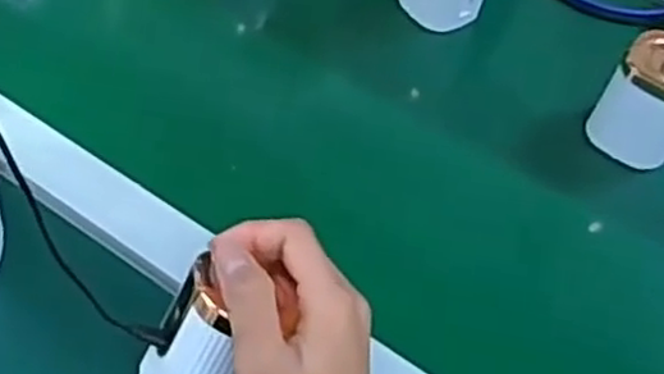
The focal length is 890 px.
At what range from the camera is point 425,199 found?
0.888m

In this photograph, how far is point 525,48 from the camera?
84.4 centimetres

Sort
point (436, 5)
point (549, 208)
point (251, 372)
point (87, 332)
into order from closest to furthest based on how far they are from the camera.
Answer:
point (251, 372) < point (87, 332) < point (436, 5) < point (549, 208)

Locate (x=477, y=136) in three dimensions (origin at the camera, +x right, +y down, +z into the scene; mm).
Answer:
(134, -49, 856)

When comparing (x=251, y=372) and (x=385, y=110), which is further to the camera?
(x=385, y=110)

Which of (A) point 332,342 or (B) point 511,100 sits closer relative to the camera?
(A) point 332,342

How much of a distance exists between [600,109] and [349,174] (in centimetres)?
33.8

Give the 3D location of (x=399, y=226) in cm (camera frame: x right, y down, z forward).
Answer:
(6.5, 3.7, 90.2)

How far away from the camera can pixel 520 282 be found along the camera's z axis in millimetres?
840

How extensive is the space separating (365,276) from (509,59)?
25.5 centimetres

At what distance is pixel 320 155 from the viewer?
93.4 centimetres

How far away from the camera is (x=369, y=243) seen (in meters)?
0.915

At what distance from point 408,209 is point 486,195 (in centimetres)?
8.1

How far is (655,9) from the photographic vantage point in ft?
2.407

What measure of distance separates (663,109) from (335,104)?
1.260 ft

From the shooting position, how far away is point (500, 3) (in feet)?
2.830

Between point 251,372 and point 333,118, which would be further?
point 333,118

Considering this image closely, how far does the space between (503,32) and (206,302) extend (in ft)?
1.779

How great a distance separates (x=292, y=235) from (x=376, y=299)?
1.655 feet

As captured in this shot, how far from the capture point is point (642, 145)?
0.621 metres

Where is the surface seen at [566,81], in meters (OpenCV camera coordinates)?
(0.205, -0.095, 0.817)

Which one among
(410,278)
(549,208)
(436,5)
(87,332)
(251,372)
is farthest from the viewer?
(410,278)

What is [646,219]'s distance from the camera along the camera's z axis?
0.734 meters
